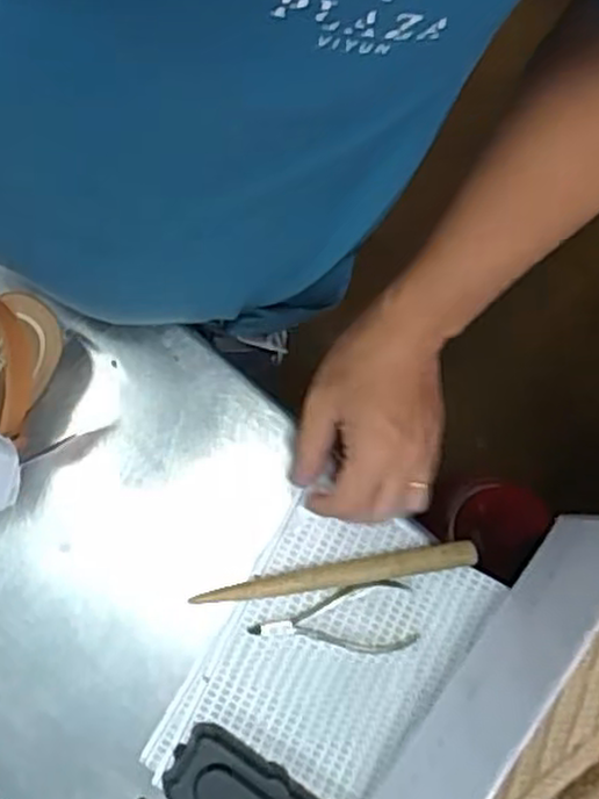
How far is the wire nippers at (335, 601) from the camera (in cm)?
49.9
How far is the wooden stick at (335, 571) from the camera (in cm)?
50.3
